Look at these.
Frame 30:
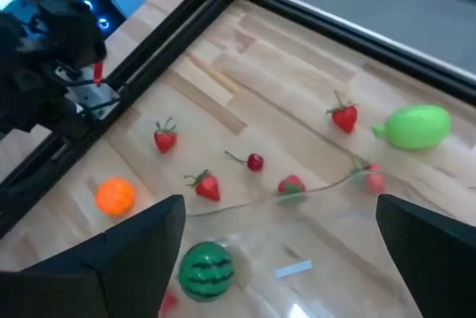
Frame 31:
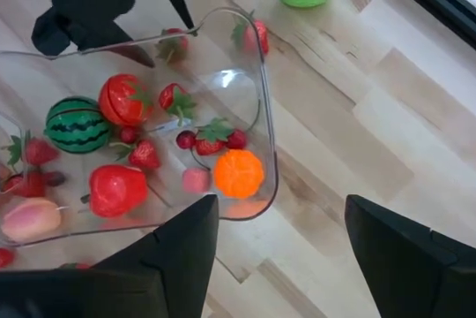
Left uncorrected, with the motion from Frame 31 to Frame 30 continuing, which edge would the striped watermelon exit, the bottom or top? bottom
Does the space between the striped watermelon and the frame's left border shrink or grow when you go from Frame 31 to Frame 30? grow
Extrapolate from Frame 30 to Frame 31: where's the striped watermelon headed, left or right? left
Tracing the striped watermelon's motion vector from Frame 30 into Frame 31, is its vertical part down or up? up
